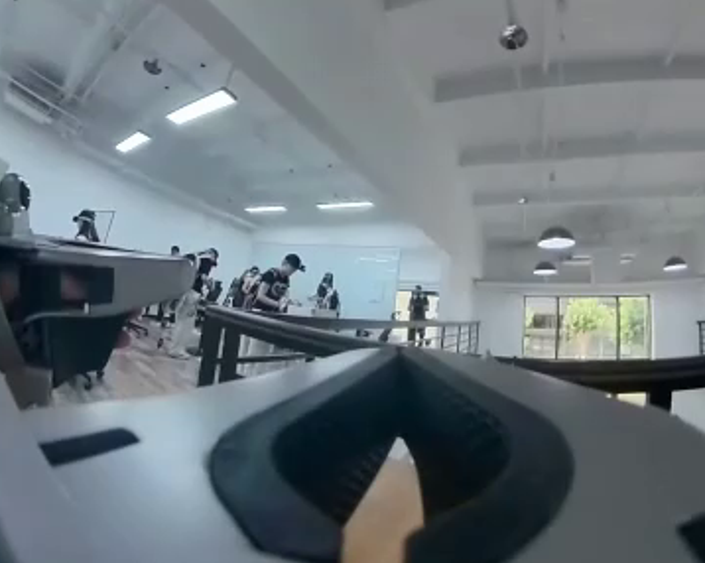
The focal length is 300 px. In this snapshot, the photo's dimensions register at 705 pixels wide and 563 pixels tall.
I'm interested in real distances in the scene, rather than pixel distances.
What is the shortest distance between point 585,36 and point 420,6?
5.387ft

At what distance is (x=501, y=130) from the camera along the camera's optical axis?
132.35 inches

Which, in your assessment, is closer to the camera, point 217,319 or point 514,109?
point 217,319

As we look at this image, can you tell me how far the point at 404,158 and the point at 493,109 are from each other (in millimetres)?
1501

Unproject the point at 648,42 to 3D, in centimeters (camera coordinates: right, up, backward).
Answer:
(278.4, 209.6, -134.9)

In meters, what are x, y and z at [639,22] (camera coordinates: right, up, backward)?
(2.515, 2.143, -1.217)

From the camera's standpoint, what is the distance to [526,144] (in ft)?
11.532

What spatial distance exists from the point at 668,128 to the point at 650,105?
70.0 cm

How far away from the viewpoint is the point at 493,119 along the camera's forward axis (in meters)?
3.149

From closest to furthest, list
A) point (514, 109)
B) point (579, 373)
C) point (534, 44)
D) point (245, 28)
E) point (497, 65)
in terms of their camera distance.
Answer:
point (579, 373), point (245, 28), point (534, 44), point (497, 65), point (514, 109)

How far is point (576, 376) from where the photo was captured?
588mm

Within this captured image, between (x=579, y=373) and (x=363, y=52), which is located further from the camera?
(x=363, y=52)

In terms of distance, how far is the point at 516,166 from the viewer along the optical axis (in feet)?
12.392

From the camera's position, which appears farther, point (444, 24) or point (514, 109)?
point (514, 109)

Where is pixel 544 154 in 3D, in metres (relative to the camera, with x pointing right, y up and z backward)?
(2.717, 1.704, -3.392)

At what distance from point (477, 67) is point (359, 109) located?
5.549 ft

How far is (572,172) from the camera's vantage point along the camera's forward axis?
354.7cm

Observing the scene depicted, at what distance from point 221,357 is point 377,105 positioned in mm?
2122

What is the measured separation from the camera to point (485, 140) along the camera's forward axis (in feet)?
12.100

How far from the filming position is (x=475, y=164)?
12.932ft

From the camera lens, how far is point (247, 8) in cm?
101.7

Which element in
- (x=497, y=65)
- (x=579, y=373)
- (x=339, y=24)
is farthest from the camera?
(x=497, y=65)

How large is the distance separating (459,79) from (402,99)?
2.743 feet
